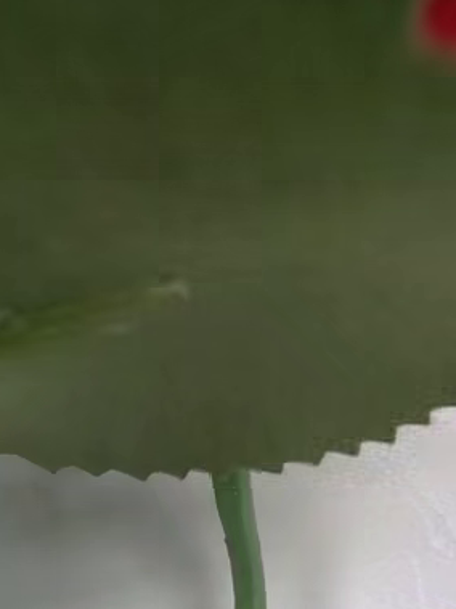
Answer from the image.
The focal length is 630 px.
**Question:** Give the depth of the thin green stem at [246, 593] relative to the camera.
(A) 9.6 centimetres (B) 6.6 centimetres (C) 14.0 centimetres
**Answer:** A

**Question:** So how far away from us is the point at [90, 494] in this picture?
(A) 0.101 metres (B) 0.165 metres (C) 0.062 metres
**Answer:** A

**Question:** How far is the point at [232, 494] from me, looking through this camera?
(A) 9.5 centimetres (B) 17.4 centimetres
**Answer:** A

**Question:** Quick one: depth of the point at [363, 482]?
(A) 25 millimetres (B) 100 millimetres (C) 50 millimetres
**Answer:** B

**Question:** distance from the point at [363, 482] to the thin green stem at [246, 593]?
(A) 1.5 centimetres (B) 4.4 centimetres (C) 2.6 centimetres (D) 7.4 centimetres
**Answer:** C

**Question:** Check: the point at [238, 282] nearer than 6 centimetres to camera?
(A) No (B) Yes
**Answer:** A

